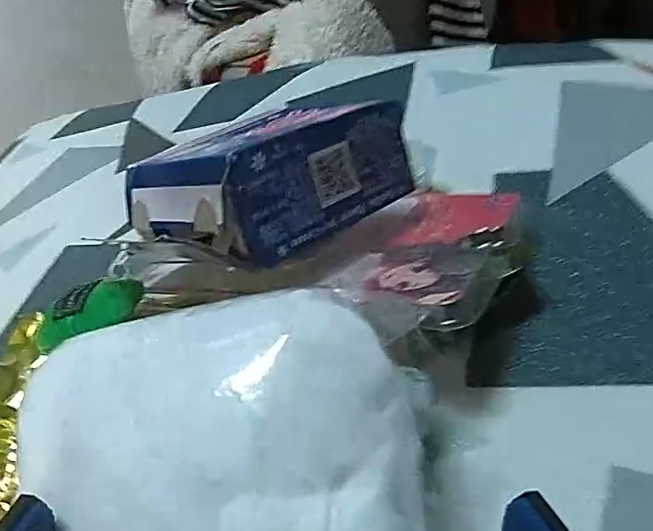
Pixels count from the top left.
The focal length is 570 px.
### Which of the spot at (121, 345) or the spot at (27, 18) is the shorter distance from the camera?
The spot at (121, 345).

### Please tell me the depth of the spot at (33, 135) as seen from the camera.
59.4 cm.

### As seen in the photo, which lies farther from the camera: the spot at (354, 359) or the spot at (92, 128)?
The spot at (92, 128).

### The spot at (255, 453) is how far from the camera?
9.9 cm.

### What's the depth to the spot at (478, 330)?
20.7 cm.

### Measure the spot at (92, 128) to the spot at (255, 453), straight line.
53.7 cm.

